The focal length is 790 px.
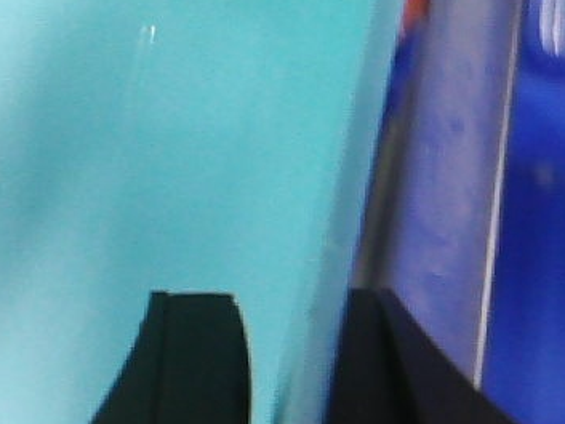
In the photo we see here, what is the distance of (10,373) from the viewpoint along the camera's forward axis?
220 millimetres

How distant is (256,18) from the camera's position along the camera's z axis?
22.7cm

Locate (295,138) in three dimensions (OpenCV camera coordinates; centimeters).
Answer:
(0.4, -2.1, 22.7)

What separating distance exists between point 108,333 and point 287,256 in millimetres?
53

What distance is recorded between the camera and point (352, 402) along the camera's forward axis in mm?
92

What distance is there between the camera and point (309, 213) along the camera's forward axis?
227 mm

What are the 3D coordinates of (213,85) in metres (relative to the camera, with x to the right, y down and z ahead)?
(-0.019, -0.036, 0.220)

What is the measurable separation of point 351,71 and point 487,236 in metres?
0.08

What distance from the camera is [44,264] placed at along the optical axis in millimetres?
221

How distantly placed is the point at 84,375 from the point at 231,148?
0.07 metres

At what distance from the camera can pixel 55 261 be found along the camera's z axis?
221 mm

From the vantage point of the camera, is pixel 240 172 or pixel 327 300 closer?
pixel 327 300

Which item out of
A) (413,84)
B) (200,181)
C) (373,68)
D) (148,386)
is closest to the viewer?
(148,386)

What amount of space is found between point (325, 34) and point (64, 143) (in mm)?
83

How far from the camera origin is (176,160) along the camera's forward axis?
219 millimetres

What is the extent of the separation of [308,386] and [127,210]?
0.446 ft

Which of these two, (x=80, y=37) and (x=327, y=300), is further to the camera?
(x=80, y=37)

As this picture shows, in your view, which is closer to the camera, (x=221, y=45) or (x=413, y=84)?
(x=221, y=45)

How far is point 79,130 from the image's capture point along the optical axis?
21.9cm

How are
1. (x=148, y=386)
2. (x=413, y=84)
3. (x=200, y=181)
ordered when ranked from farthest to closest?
(x=413, y=84)
(x=200, y=181)
(x=148, y=386)

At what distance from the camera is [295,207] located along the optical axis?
226mm

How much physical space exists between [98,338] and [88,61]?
0.08 metres

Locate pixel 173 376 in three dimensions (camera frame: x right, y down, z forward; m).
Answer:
(-0.013, 0.019, 0.094)
